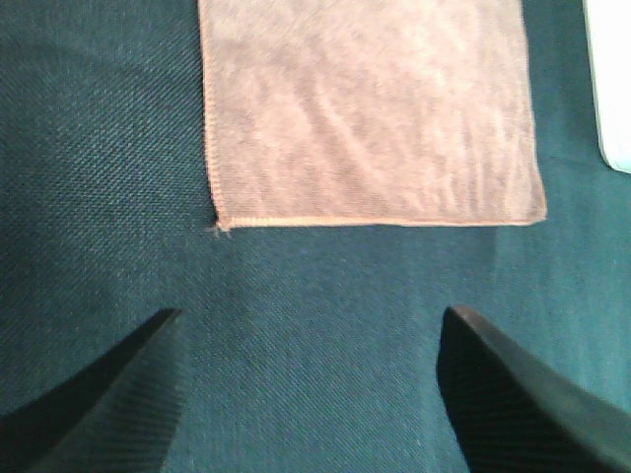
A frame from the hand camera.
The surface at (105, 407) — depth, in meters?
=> 0.076 m
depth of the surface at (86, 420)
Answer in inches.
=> 2.8 in
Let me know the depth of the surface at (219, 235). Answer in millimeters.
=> 225 mm
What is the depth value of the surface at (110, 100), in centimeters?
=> 20.0 cm
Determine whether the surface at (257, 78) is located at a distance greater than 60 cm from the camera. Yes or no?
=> no
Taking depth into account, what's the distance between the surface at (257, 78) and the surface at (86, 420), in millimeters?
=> 205 mm
